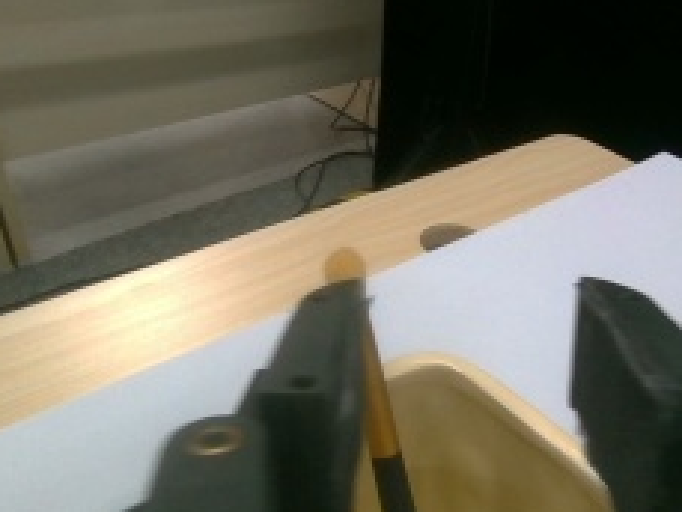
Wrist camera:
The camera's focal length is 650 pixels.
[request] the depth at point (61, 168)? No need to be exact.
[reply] 156 cm
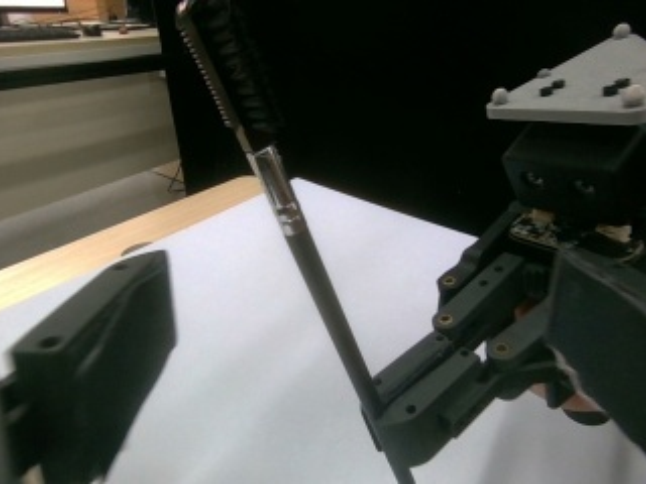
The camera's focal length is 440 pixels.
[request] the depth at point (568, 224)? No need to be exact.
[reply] 17 cm
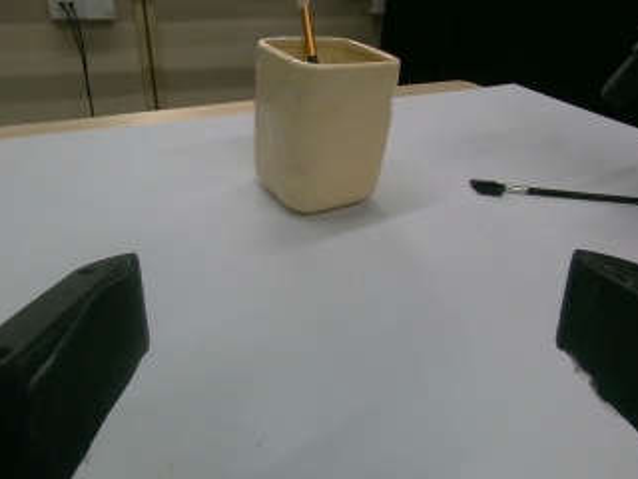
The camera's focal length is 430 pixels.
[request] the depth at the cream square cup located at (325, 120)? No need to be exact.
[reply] 28 cm
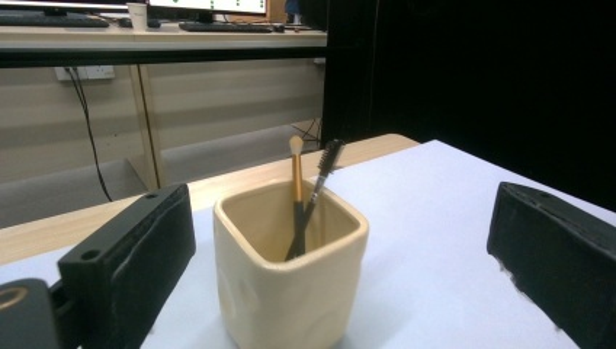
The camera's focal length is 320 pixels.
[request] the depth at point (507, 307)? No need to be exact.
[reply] 29 cm
